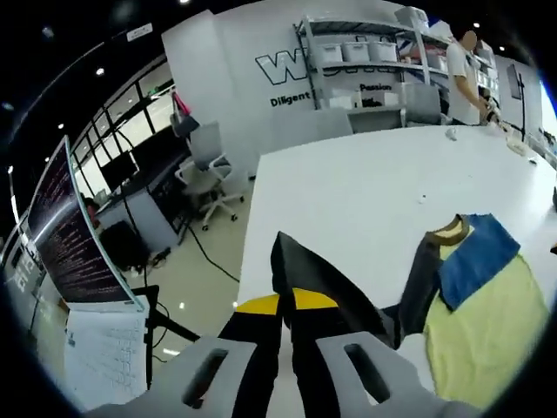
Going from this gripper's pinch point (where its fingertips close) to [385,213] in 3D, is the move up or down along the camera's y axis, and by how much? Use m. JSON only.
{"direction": "up", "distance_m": 0.039}

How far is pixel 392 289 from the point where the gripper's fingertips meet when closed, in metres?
0.23

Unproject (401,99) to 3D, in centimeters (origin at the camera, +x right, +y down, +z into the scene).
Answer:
(148.0, -135.7, 164.1)

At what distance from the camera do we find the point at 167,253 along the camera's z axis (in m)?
1.70

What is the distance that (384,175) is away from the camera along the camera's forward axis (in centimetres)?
50.7

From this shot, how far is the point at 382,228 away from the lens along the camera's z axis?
353mm

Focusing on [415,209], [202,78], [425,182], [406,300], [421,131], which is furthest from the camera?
[202,78]

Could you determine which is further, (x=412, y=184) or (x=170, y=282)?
(x=170, y=282)

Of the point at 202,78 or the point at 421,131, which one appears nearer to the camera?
the point at 421,131

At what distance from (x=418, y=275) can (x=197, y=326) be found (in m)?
1.34

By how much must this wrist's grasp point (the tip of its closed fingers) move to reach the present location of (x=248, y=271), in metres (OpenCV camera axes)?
(-0.068, 0.078, 0.237)

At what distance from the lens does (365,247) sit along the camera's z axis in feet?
1.08

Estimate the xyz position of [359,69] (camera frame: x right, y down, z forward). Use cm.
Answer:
(109.6, -198.1, 189.3)

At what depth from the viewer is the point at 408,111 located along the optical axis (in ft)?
5.30

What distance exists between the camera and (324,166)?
2.117 feet

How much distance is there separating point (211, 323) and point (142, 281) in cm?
103.8

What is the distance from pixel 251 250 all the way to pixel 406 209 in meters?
0.38

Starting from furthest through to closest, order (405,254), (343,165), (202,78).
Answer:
(202,78)
(343,165)
(405,254)

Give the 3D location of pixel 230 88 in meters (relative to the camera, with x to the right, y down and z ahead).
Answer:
(-0.639, -1.466, 1.838)

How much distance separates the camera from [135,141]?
2.51 m

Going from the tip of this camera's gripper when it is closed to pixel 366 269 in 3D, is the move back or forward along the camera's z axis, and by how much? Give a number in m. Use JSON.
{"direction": "forward", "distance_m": 0.169}

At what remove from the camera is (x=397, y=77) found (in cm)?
190.0

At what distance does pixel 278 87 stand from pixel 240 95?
0.52m

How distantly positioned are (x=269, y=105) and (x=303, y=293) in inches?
100.13

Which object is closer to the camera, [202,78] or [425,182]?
[425,182]

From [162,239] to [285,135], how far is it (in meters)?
1.68

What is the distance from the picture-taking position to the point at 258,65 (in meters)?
1.86
